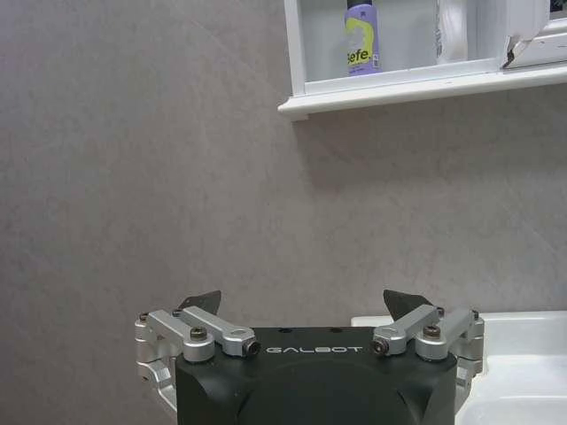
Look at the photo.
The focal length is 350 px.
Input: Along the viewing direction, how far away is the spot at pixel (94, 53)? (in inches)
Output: Its depth is about 25.0 inches.
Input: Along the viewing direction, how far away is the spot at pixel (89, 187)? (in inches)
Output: Its depth is about 27.1 inches.
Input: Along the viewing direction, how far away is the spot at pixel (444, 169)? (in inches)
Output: Its depth is about 22.7 inches.
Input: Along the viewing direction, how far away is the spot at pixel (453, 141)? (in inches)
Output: Its depth is about 22.3 inches.
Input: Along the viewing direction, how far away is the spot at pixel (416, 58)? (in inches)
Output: Its depth is about 21.7 inches.
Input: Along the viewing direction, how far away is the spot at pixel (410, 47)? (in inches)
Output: Its depth is about 21.7 inches.
